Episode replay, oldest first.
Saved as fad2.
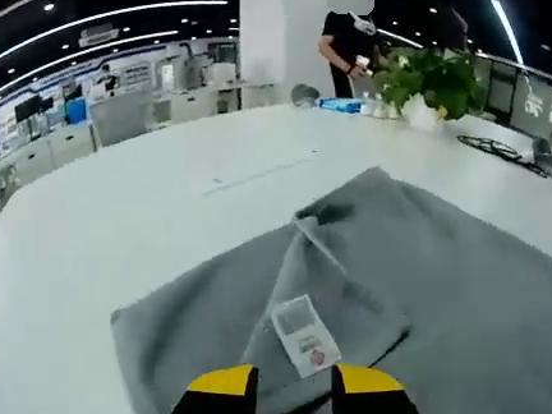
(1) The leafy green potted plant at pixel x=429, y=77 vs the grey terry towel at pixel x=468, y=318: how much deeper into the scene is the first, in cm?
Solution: 48.2
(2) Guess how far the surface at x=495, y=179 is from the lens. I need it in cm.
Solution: 42.3
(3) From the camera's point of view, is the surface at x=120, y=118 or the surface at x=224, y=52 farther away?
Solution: surface at x=224, y=52
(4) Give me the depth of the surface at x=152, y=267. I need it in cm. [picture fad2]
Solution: 25.1
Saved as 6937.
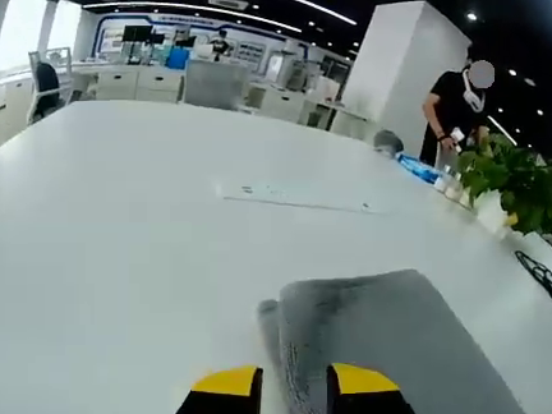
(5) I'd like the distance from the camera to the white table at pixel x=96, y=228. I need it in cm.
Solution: 22.9
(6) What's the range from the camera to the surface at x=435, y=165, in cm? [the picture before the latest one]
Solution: 46.7
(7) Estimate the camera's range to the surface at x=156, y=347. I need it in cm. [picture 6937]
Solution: 14.8
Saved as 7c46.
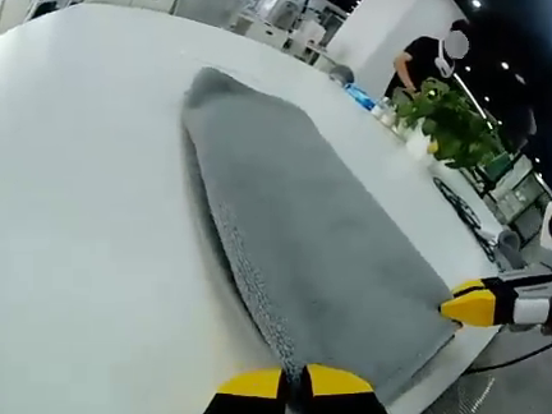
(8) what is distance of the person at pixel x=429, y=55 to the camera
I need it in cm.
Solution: 133.5
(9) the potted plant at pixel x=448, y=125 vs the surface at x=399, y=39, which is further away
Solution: surface at x=399, y=39
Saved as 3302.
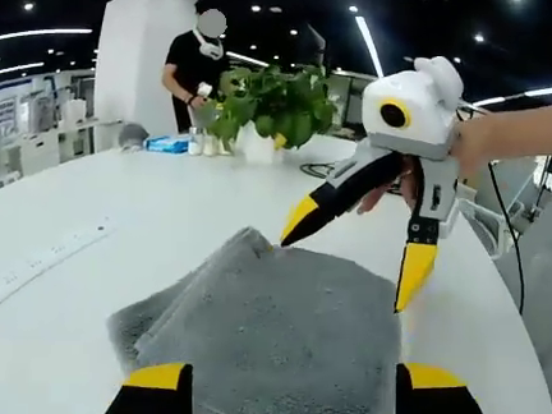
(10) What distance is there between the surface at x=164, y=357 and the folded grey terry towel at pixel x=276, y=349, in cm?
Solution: 7.5
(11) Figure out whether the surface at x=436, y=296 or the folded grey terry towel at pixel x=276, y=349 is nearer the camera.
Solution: folded grey terry towel at pixel x=276, y=349
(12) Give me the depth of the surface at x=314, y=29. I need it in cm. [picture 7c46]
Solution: 284.5
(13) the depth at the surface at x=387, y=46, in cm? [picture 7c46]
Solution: 262.7
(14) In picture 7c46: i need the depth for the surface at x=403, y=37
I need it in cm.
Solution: 255.6
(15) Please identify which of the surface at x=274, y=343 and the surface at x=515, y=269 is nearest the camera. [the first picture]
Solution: surface at x=274, y=343
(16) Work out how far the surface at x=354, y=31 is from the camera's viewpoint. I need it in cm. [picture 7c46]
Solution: 298.0
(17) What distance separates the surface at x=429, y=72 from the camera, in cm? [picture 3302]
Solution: 18.0
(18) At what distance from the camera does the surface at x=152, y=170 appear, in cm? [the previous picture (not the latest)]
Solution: 19.4
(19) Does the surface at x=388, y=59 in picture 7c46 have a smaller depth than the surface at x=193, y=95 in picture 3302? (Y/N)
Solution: N.
